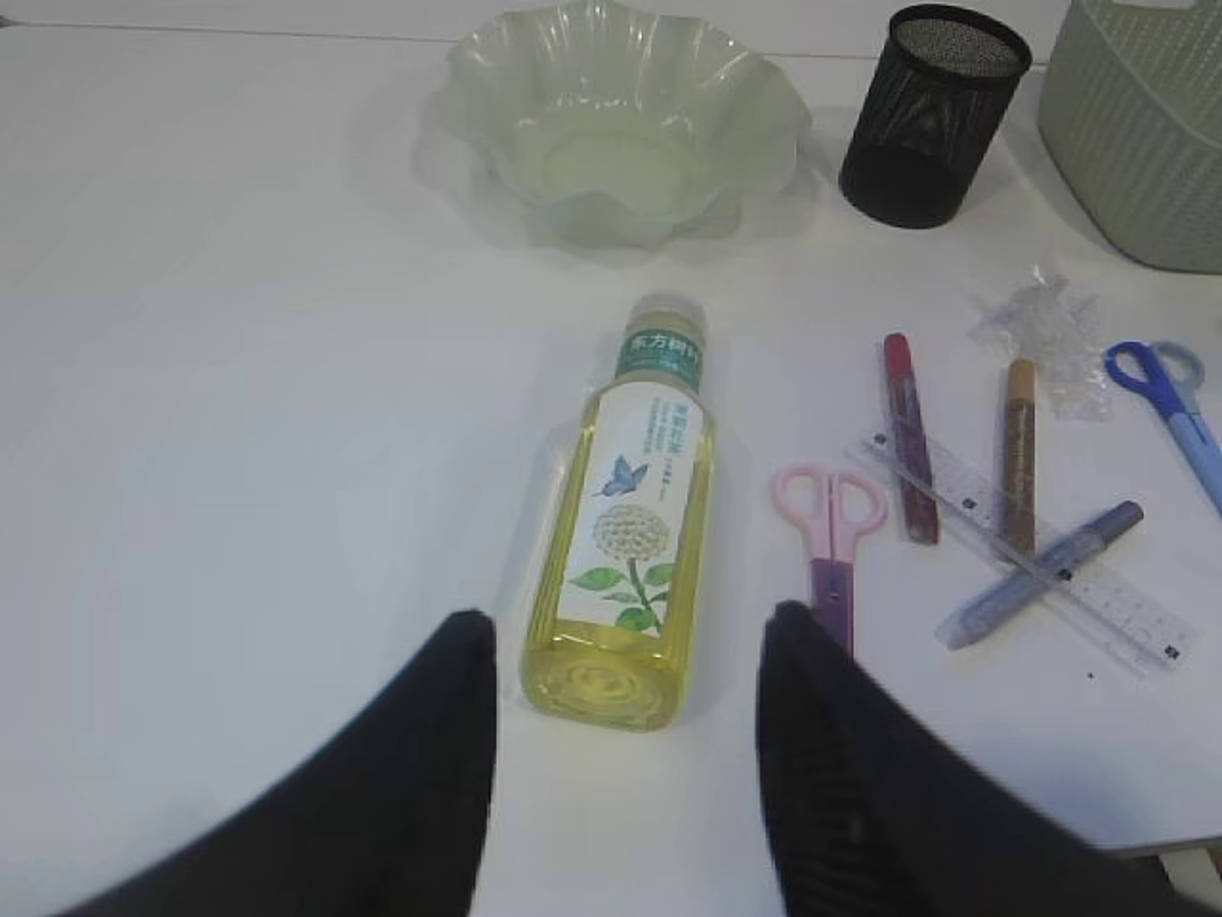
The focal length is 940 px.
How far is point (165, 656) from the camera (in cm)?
36.4
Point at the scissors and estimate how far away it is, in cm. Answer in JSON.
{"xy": [829, 533], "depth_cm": 43.2}
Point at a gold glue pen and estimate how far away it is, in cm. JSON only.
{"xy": [1020, 386], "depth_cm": 49.5}
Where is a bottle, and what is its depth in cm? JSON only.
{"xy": [613, 616], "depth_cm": 32.6}
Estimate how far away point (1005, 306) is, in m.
0.552
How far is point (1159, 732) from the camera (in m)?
0.389
